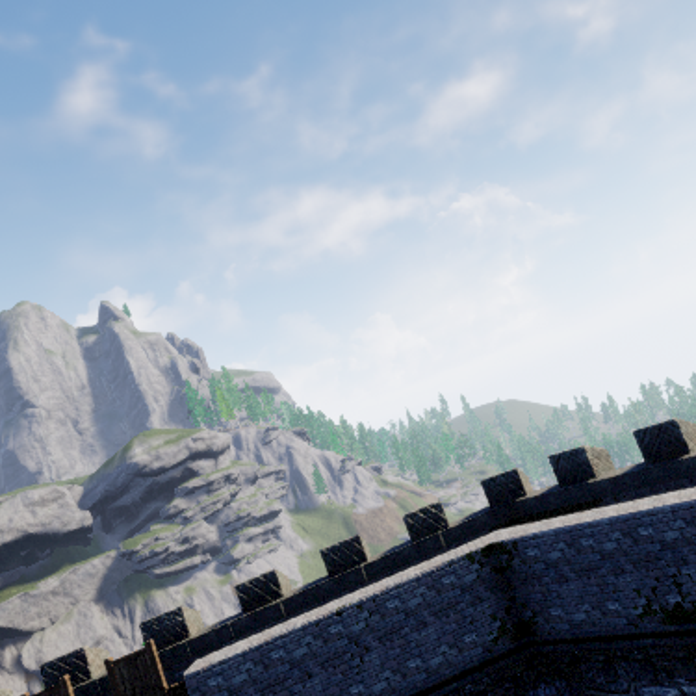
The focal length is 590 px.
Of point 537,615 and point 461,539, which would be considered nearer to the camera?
point 537,615

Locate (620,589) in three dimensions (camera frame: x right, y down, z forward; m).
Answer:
(6.25, 5.49, 12.73)

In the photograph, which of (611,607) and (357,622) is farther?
(357,622)

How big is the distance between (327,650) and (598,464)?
9377mm

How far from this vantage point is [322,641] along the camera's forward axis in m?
15.3

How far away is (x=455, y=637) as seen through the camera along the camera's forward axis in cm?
1496

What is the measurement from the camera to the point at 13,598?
88443 mm

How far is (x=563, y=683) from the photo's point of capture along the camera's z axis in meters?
14.6

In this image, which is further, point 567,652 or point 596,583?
point 567,652

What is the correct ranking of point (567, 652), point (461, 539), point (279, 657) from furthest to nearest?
point (461, 539) > point (279, 657) > point (567, 652)

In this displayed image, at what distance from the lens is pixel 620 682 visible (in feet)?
44.5

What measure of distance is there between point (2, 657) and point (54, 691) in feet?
281

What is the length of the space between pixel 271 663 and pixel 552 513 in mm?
9107

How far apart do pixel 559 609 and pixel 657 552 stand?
10.4 ft

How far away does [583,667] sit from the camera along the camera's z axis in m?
14.2

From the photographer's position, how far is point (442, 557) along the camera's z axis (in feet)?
51.8

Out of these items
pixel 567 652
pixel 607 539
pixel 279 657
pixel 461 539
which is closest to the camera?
pixel 607 539

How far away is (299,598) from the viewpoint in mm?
19379

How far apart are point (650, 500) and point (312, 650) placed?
901 centimetres

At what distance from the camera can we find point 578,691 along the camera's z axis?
47.4ft

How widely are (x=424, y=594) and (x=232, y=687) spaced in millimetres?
5061

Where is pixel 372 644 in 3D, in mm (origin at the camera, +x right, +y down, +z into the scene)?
(777, 7438, 15137)

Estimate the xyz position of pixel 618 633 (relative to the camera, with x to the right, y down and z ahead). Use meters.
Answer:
(6.26, 6.55, 12.86)
